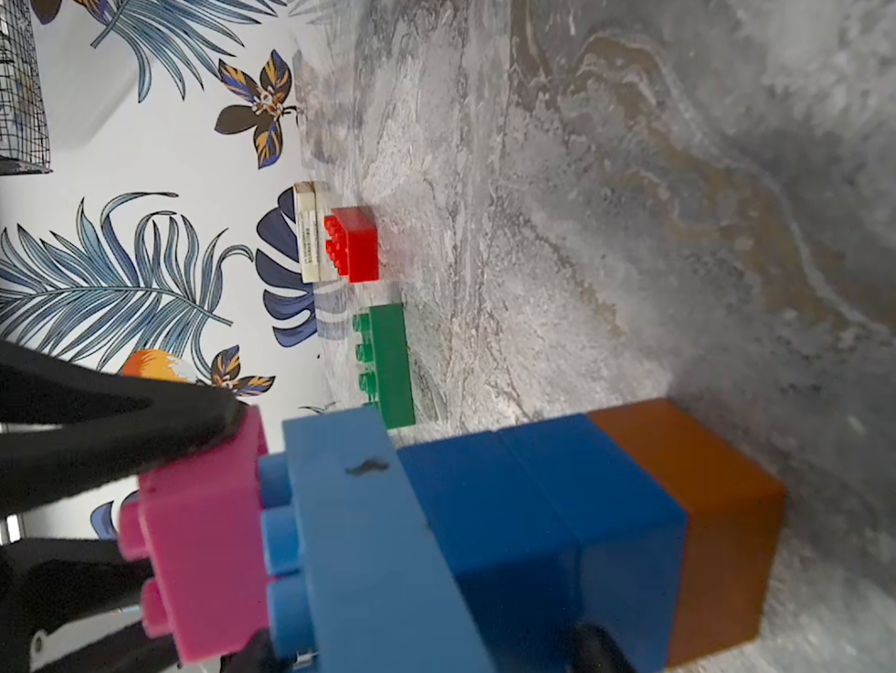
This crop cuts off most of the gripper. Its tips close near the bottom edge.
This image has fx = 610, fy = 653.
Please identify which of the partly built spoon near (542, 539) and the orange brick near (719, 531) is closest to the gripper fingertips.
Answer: The partly built spoon
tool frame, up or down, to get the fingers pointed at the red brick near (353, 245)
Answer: Down
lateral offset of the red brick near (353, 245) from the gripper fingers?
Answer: 5cm left
